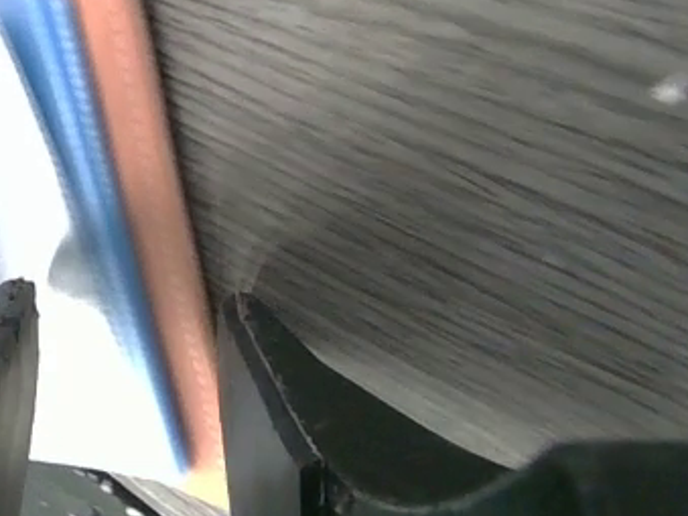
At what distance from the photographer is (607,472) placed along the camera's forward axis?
3.8 centimetres

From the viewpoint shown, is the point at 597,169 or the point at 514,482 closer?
the point at 514,482

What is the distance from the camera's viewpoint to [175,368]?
0.153 m

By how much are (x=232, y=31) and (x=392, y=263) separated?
41mm

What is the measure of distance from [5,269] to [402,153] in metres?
0.080

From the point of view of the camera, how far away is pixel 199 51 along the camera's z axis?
0.133 metres

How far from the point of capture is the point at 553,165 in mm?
115

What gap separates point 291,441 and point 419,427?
1.4cm

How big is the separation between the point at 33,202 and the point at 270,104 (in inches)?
1.83

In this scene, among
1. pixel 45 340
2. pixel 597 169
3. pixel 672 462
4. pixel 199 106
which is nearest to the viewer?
pixel 672 462

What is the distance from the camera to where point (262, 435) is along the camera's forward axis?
9.6 cm

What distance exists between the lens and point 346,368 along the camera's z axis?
147mm

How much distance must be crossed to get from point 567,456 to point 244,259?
0.366 feet

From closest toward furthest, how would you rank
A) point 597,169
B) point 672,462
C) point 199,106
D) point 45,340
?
point 672,462
point 597,169
point 199,106
point 45,340

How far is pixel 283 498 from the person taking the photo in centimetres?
8.3

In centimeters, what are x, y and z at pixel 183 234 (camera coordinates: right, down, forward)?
(-2.7, -0.4, 14.5)

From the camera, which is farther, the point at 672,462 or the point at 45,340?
the point at 45,340

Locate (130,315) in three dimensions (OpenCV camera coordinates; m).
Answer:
(-0.036, 0.010, 0.146)

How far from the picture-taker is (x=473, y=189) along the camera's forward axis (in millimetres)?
122

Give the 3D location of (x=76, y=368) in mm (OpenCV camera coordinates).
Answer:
(-50, 21, 158)

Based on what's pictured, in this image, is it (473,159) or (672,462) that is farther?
(473,159)

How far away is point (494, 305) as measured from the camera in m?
0.128

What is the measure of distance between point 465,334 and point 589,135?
0.035 metres
